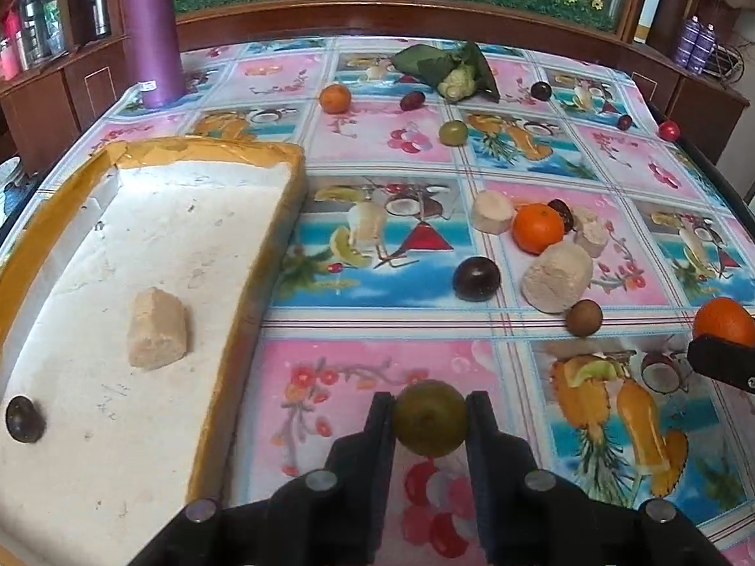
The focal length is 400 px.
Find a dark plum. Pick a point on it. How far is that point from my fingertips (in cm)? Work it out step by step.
Where the fingertips would meet: pixel (427, 404), depth ≈ 13.1 cm
Dark plum: pixel (477, 279), depth ≈ 22.0 cm
Forward = object depth - fingertip depth = 22.0 - 13.1 = 8.9 cm
Right of the fingertips ≈ 2.8 cm
Down from the fingertips ≈ -4.7 cm
Distance = sqrt(forward^2 + right^2 + down^2) = sqrt(8.9^2 + 2.8^2 + (-4.7)^2) = 10.4 cm
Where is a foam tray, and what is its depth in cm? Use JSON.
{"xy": [109, 463], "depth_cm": 13.9}
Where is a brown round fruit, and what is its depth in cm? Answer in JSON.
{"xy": [583, 318], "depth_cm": 21.3}
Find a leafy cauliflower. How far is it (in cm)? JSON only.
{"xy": [461, 73], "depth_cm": 39.1}
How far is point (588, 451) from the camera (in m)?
0.18
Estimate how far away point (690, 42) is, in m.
0.99
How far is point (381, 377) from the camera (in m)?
0.20
